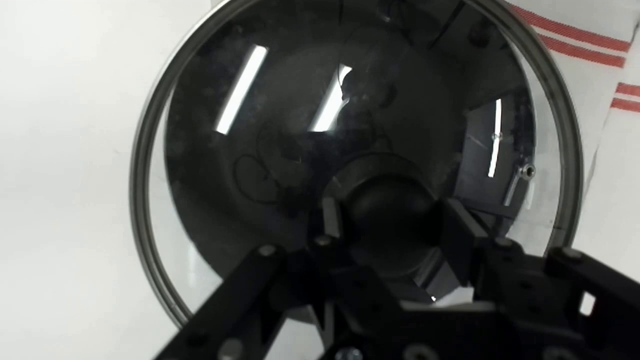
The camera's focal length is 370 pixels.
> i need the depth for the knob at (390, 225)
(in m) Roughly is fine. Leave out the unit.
0.16
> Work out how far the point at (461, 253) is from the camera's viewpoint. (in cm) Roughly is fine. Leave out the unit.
14
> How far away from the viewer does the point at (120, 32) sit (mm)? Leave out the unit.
333
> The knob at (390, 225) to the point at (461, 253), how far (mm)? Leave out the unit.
33
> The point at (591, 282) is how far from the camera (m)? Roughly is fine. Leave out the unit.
0.11
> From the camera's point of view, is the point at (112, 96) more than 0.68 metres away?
No.
